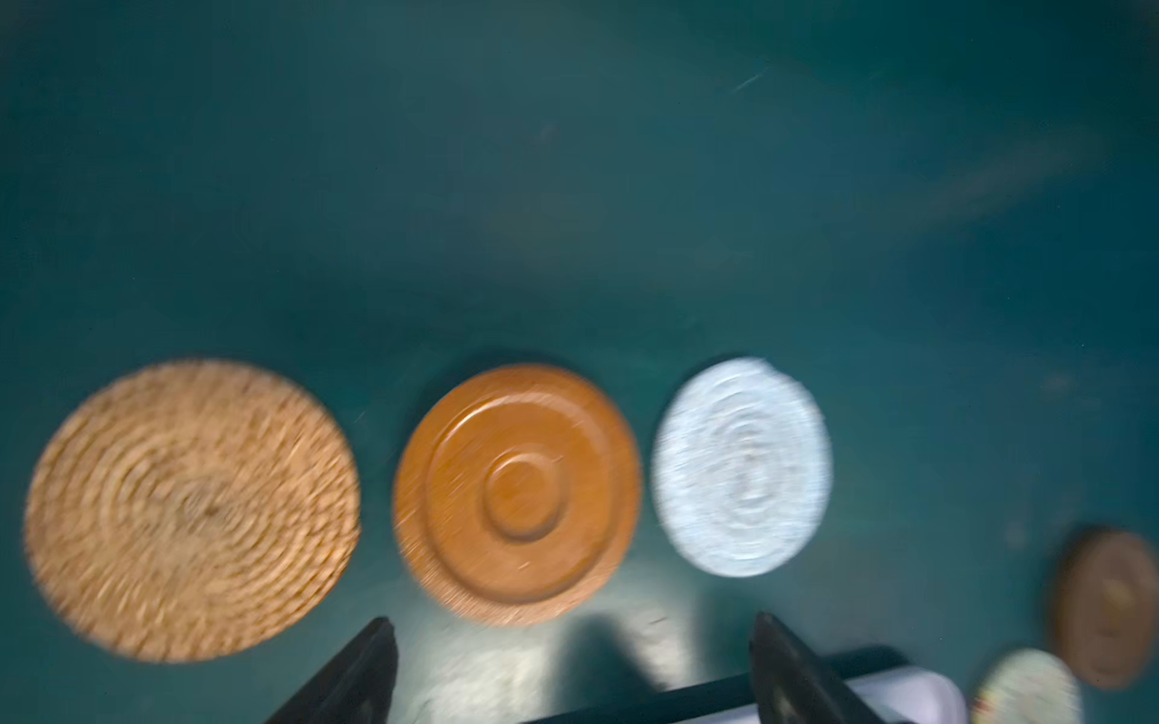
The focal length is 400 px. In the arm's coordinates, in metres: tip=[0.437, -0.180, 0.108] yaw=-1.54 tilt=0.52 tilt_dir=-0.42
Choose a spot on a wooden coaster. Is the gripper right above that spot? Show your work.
Wooden coaster: at (191, 514)
Going straight down, the gripper lands at: (516, 520)
Offset right in the picture ≈ -0.124 m
Offset up in the picture ≈ 0.011 m
Picture right, in the arm's axes = (cos(yaw), sin(yaw)) = (cos(-1.54), sin(-1.54)) = (0.031, -1.000)
Picture up, in the arm's axes = (-sin(yaw), cos(yaw)) = (1.000, 0.031)
Move = offset right × picture right + offset up × picture up = -0.124 × (0.031, -1.000) + 0.011 × (1.000, 0.031) = (0.007, 0.124) m
Target = tip + move = (0.437, -0.180) + (0.007, 0.124) = (0.444, -0.056) m
Length of the move = √(0.007² + 0.124²) = 0.124 m
Lined up (within 0.02 m)? 0.124 ≥ 0.02, so no
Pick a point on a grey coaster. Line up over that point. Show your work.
Grey coaster: at (742, 466)
Going straight down, the gripper lands at: (516, 520)
Offset right in the picture ≈ 0.119 m
Offset up in the picture ≈ 0.018 m
Picture right, in the arm's axes = (cos(yaw), sin(yaw)) = (cos(-1.54), sin(-1.54)) = (0.031, -1.000)
Picture up, in the arm's axes = (-sin(yaw), cos(yaw)) = (1.000, 0.031)
Move = offset right × picture right + offset up × picture up = 0.119 × (0.031, -1.000) + 0.018 × (1.000, 0.031) = (0.022, -0.118) m
Target = tip + move = (0.437, -0.180) + (0.022, -0.118) = (0.459, -0.298) m
Length of the move = √(0.022² + (-0.118)²) = 0.120 m
Lined up before the move (within 0.02 m)? 0.120 ≥ 0.02, so no
